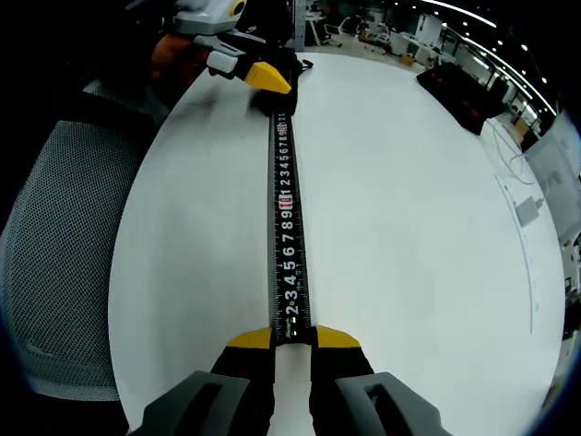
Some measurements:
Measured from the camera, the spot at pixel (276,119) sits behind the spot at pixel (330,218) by 53 mm.
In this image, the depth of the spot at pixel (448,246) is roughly 138 mm.
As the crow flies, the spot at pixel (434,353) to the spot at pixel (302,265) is 139 mm.
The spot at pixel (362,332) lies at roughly 113 mm from the camera.
